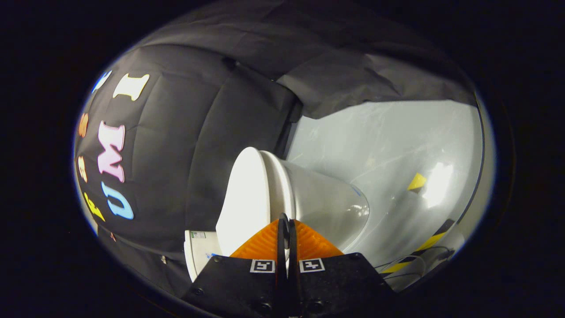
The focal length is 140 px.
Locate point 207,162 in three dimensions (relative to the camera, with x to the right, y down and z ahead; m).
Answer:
(-0.393, -0.016, 0.643)

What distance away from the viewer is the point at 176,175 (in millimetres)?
578

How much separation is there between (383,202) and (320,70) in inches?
26.27

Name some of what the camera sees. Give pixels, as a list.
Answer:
- white oval toilet lid [247,194]

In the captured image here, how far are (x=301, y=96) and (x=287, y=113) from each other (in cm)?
14.3

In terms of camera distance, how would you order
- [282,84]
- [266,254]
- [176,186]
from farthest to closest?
1. [282,84]
2. [176,186]
3. [266,254]

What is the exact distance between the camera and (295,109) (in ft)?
2.835

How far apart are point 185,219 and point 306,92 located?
112.0 centimetres

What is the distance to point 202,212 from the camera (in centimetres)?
72.5

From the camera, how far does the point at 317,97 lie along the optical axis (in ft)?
2.266

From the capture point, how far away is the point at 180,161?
0.567 meters

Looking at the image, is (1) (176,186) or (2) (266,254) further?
(1) (176,186)

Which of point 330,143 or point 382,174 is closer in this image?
point 382,174

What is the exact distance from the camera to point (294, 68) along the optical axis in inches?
21.55

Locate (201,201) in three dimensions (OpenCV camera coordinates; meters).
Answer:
(-0.483, 0.236, 0.699)

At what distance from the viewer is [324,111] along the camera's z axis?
71.3 cm

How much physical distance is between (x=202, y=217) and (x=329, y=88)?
1102 millimetres
